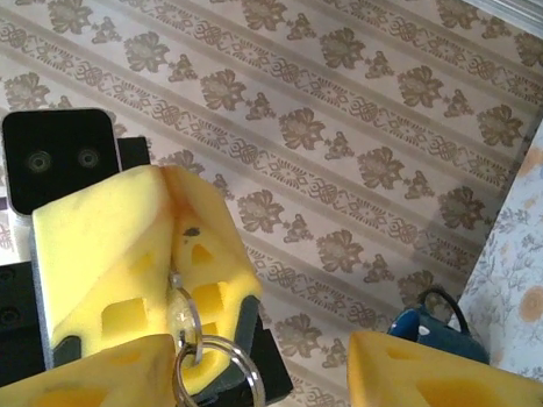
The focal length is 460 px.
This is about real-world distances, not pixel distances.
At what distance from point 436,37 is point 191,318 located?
0.723 metres

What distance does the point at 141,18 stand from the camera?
697mm

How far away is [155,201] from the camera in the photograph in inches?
3.64

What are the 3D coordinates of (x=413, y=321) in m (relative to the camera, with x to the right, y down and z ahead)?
(0.163, 0.135, 0.533)

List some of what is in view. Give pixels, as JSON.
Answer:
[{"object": "ring", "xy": [216, 385]}]

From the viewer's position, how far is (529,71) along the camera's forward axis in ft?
2.323

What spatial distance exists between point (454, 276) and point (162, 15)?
0.604 m

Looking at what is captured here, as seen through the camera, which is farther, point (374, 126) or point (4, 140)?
point (374, 126)

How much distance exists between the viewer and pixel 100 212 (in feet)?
0.319

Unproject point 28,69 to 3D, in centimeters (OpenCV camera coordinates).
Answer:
(-38.4, -21.2, 69.1)

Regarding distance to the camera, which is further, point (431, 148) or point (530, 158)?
point (431, 148)

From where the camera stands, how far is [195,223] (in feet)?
0.309

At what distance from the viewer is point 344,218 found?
69.8 centimetres

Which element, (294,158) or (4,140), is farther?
(294,158)

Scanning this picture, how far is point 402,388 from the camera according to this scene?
0.069m

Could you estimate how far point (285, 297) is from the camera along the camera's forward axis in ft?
2.272

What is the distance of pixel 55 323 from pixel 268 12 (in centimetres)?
69.1

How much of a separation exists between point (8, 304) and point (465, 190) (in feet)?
2.227
